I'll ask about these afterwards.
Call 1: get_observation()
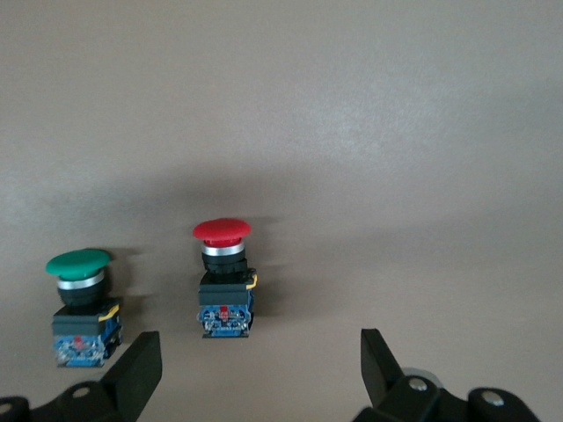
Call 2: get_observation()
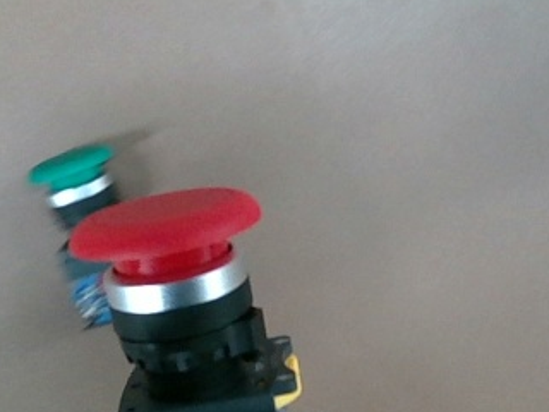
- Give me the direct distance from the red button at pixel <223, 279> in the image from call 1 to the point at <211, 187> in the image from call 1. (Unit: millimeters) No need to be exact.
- 66 millimetres.
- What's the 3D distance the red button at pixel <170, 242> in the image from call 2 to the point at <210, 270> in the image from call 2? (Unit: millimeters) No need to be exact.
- 10 millimetres.
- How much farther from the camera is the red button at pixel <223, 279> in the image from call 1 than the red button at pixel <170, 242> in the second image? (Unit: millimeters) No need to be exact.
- 106 millimetres.
